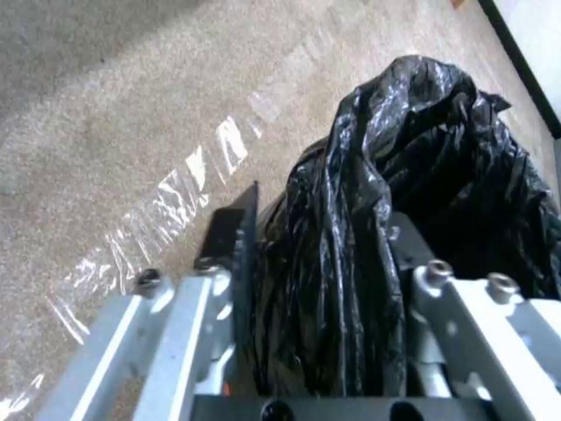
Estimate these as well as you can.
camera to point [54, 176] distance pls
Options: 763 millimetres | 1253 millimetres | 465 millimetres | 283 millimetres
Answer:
283 millimetres
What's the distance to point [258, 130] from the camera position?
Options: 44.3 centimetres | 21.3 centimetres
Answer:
44.3 centimetres
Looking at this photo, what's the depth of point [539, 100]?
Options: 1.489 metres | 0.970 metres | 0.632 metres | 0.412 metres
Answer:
1.489 metres
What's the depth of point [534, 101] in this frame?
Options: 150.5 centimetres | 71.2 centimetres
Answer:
150.5 centimetres
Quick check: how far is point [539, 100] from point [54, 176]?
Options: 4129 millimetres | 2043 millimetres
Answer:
2043 millimetres
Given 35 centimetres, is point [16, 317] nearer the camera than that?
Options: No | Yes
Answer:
Yes
